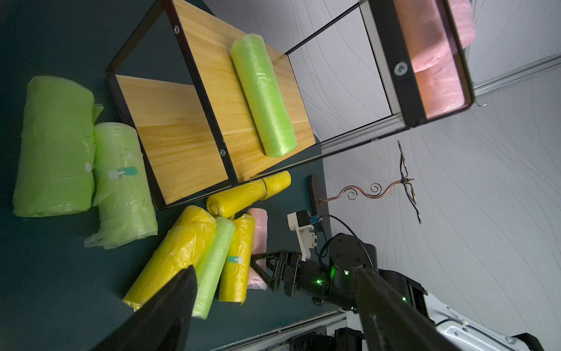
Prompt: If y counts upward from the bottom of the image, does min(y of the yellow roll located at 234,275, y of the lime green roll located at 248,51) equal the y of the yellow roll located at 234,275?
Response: yes

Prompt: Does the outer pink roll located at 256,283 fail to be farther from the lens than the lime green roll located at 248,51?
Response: no

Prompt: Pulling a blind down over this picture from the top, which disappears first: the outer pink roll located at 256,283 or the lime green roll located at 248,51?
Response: the lime green roll

